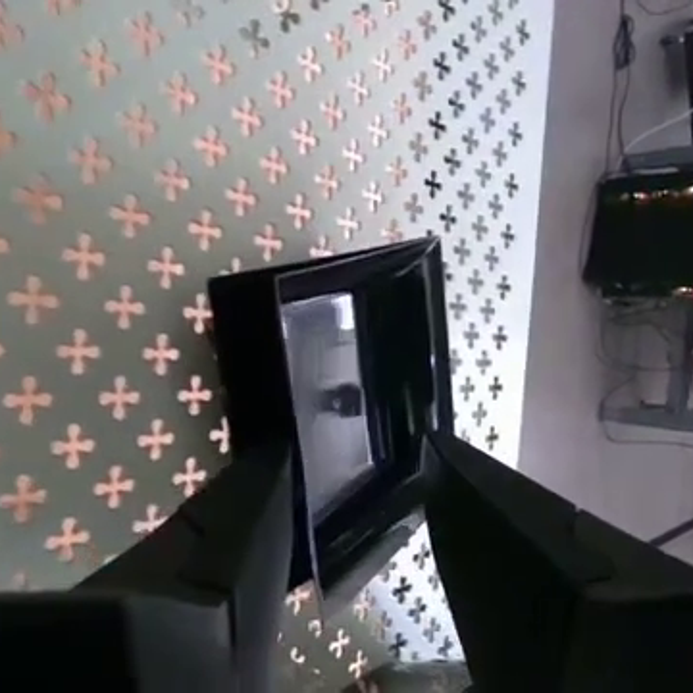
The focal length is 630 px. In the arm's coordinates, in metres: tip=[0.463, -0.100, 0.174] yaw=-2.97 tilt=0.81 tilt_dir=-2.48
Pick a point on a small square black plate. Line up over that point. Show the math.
Small square black plate: at (343, 387)
Where the gripper would land: (255, 434)
Error right in the picture ≈ 0.023 m
Error up in the picture ≈ 0.009 m
Picture right, in the arm's axes = (cos(yaw), sin(yaw)) = (cos(-2.97), sin(-2.97)) = (-0.985, -0.171)
Picture up, in the arm's axes = (-sin(yaw), cos(yaw)) = (0.171, -0.985)
Move = error right × picture right + error up × picture up = 0.023 × (-0.985, -0.171) + 0.009 × (0.171, -0.985) = (-0.021, -0.013) m
Goal = tip + move = (0.463, -0.100) + (-0.021, -0.013) = (0.442, -0.113) m
Length of the move = √((-0.021)² + (-0.013)²) = 0.025 m
Lined up already (within 0.02 m)? 0.025 ≥ 0.02, so no
